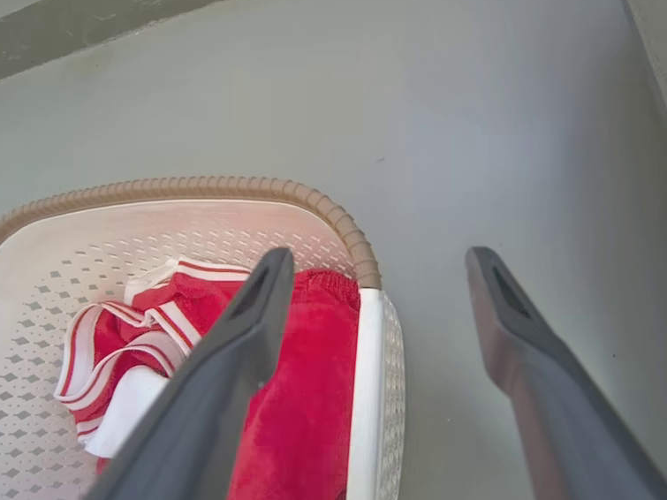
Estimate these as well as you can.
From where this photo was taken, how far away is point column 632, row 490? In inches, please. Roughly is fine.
2 inches.
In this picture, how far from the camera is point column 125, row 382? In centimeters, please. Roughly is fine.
Approximately 31 centimeters.
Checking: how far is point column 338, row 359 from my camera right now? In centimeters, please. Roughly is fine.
About 25 centimeters from the camera.
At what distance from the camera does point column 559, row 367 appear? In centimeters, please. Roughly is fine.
7 centimeters.
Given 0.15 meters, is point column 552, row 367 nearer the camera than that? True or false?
true
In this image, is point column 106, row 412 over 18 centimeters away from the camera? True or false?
true
